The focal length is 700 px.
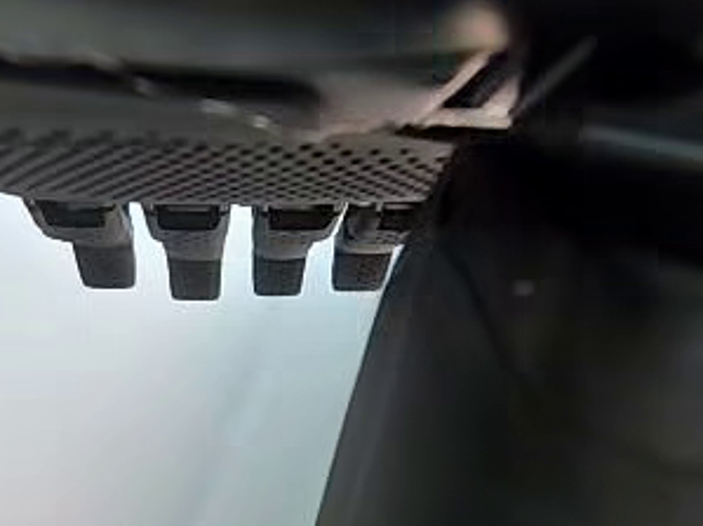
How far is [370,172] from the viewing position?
0.081 m

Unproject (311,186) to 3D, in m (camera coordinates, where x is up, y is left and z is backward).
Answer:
(0.009, 0.005, -0.084)

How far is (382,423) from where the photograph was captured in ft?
0.196

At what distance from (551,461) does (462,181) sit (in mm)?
22

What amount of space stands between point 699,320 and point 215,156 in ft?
0.159

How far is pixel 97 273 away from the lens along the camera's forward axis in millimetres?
138

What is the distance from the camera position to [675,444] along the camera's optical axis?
4.7cm

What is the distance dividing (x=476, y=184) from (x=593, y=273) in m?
0.012

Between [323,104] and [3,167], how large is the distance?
43 millimetres

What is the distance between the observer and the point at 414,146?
0.245ft

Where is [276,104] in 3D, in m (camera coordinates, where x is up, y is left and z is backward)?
(0.012, 0.006, -0.055)

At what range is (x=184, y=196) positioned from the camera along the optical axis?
9.1 centimetres

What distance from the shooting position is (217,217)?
0.417 feet

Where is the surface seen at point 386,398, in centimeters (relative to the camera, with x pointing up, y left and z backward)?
(-1.2, -0.3, -6.1)

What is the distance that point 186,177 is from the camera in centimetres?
8.3

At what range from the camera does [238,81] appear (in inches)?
2.04

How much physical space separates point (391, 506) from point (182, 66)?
0.038 m
